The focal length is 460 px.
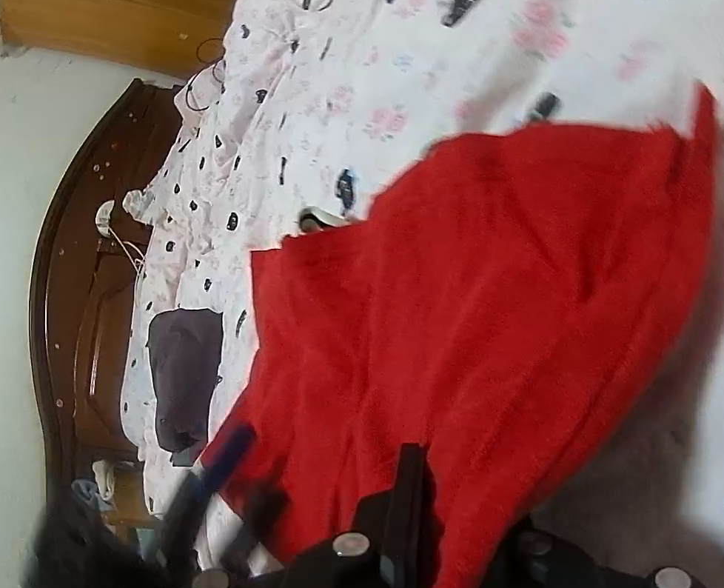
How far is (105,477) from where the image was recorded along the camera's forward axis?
4.213 feet

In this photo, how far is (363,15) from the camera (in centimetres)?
37.0

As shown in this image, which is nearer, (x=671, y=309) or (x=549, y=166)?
(x=671, y=309)

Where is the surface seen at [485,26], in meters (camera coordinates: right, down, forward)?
(0.058, -0.141, 0.201)

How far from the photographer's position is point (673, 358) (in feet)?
0.31

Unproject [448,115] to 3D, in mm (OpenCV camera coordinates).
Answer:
(40, -90, 212)

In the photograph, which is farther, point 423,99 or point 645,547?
point 423,99

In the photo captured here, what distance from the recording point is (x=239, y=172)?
0.80 m

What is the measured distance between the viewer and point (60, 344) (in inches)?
55.82

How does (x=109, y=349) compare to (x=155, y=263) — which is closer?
(x=155, y=263)

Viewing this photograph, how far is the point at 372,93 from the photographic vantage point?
0.938 ft

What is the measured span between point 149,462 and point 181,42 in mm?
1512

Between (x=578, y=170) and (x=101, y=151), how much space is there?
6.271 feet

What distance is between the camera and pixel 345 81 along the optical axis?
349 mm

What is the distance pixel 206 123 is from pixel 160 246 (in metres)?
0.42

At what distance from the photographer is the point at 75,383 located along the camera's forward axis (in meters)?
1.42

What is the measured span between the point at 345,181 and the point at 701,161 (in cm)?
23.7

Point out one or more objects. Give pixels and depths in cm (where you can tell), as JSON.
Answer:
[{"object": "red garment", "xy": [488, 284]}, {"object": "dark garment", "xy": [184, 372], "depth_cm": 55.6}, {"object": "wooden headboard", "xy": [73, 298], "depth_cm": 146.1}]
